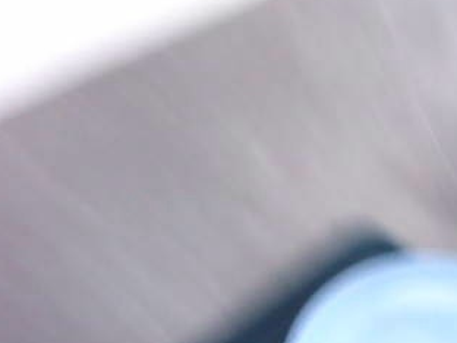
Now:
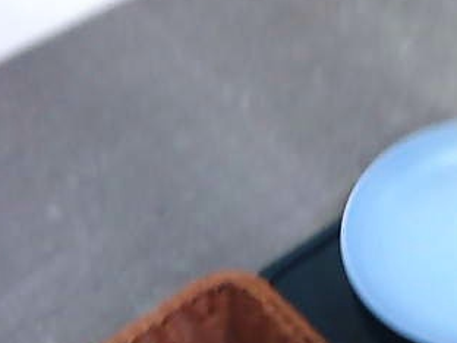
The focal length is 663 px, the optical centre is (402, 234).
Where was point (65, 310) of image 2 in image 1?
out of view
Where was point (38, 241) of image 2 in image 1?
out of view
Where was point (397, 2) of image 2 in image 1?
[268, 127]
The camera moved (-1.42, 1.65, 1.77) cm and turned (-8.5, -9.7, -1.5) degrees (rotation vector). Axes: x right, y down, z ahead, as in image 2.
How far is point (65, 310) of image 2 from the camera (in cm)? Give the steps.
Match in image 1: out of view, so can't triangulate
Depth by eye ≈ 49.4 cm
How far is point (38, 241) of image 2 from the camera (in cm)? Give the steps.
Match in image 1: out of view, so can't triangulate
Depth by eye ≈ 53.6 cm
